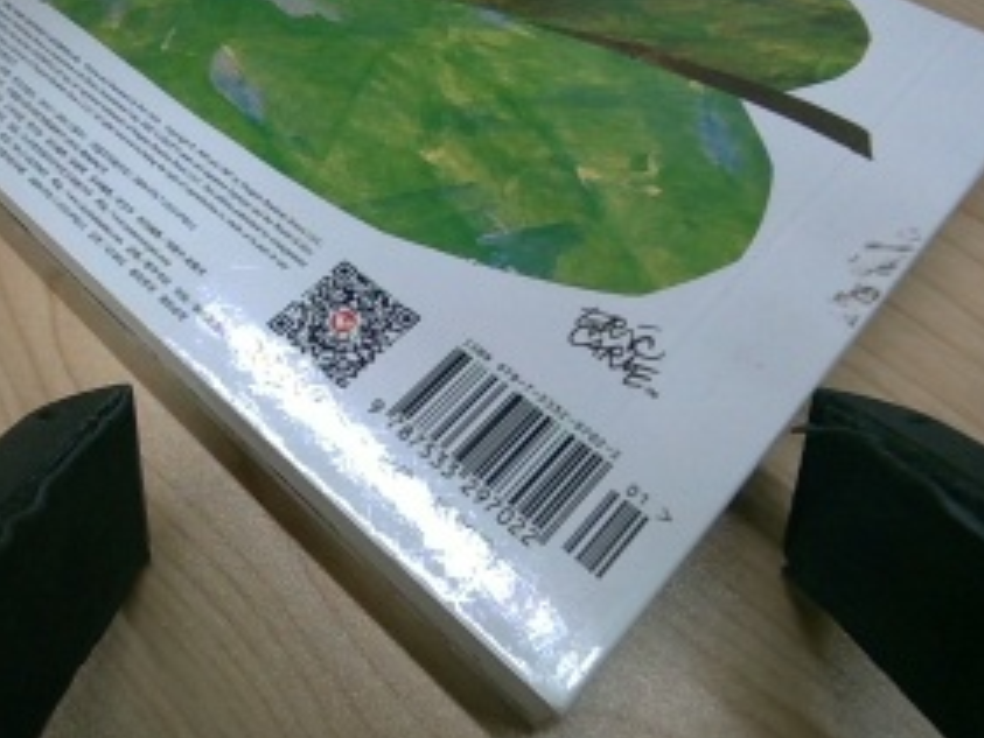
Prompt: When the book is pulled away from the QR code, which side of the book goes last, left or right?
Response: Left.

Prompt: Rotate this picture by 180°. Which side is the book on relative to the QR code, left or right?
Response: Left.

